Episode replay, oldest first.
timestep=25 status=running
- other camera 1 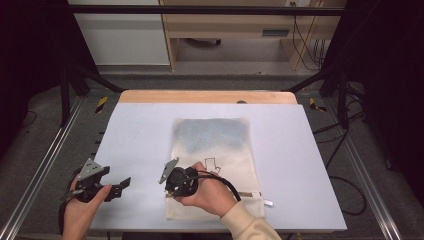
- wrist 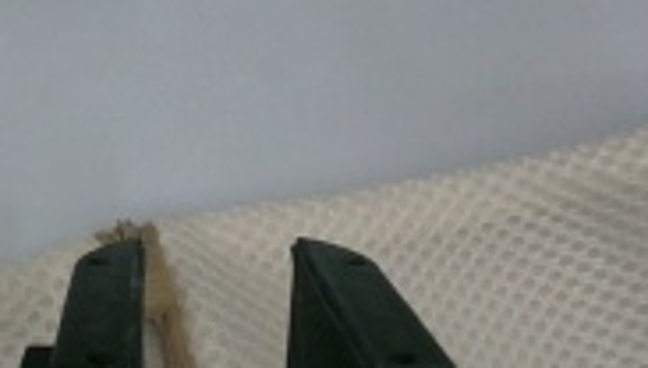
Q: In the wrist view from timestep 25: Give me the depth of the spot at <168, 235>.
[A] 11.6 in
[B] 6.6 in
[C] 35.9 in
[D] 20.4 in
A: B
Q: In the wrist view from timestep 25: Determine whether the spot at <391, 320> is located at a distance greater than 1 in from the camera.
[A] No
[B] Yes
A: B
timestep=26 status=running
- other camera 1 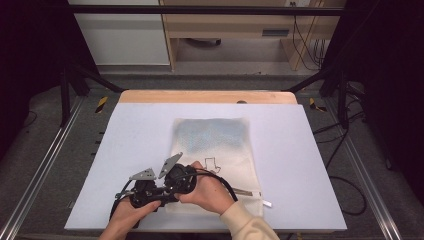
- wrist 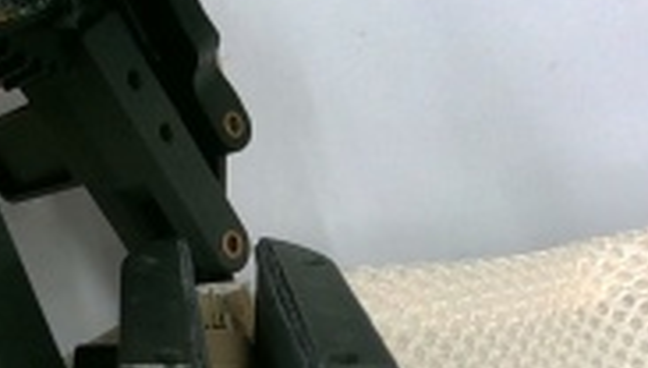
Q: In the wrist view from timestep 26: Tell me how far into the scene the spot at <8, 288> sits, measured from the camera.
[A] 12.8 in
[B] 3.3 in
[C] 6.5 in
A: B
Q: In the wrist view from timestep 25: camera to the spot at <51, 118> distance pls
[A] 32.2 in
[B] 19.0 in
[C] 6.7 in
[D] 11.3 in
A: C
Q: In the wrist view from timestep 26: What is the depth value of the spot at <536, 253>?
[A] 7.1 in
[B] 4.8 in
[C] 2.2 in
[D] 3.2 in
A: A
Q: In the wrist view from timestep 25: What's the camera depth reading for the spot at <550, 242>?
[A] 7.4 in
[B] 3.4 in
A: A
